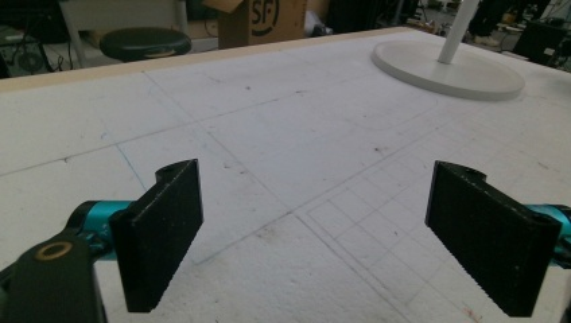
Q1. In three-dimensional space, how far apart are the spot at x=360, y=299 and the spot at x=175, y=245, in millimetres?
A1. Best guess: 99 mm.

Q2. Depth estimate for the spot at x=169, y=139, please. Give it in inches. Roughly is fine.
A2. About 9 in.

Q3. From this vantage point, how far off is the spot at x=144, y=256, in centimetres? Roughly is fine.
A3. 7 cm.

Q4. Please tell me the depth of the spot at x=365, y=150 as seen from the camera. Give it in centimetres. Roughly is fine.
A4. Roughly 24 cm.

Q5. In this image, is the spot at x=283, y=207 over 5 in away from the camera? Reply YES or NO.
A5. YES

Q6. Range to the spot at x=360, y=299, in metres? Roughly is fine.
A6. I'd say 0.14 m.

